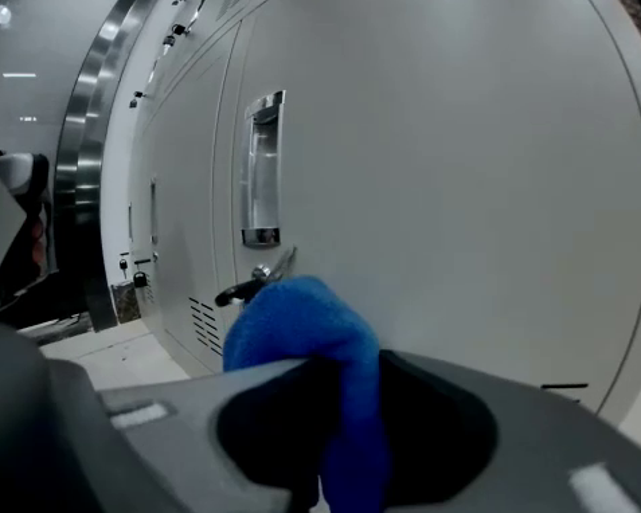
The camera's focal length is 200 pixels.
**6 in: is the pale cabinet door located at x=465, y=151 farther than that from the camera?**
No.

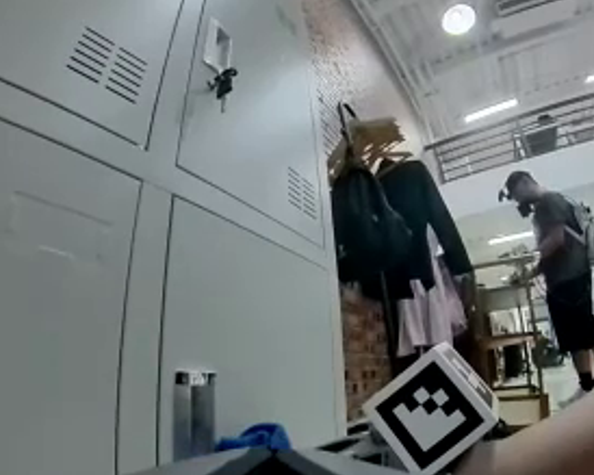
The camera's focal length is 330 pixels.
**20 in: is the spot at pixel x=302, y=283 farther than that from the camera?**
No.

